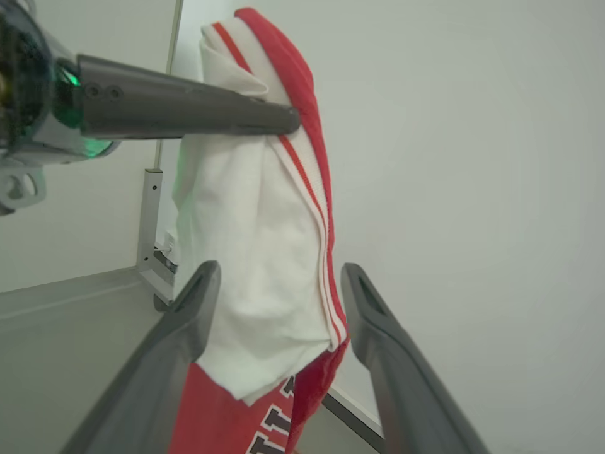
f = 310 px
How far does point [372, 198] lie from the point of view of this shot?
Answer:
That's 24.1 inches.
What's the length of the vector from point [548, 199] to point [529, 197]?
Answer:
About 0.9 inches, straight-line.
what is the distance from camera to point [529, 197] minus the distance to point [7, 115]
Answer:
About 13.4 inches further away.
What distance separates point [119, 289] from the camera?
Answer:
Roughly 29.5 inches from the viewpoint.
Find the depth of point [240, 178].
Answer:
Depth: 4.5 inches.
